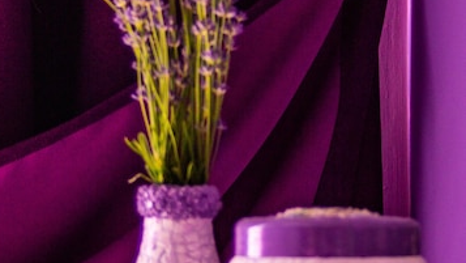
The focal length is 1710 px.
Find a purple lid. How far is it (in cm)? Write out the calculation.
Position in the image: (326, 234)
Opposite edges: (234, 234), (419, 234)
Apparent size = 419 - 234 = 185 px
True size ≈ 11.3 cm
Distance from the camera = focal length · true size / apparent size = 1710 · 11.3 / 185 = 104.4 cm
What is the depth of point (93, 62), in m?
1.35
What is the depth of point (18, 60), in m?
1.35
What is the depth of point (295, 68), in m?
1.32
